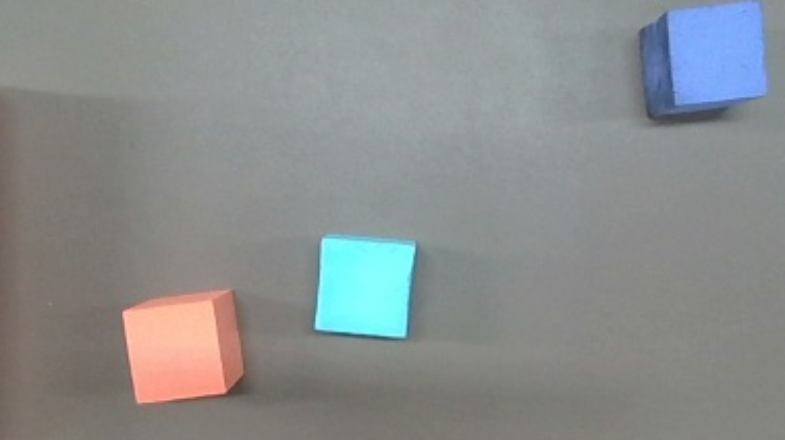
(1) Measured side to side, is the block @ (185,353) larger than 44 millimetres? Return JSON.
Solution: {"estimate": true}
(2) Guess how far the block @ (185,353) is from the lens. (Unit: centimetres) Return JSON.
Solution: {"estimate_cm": 51.5}
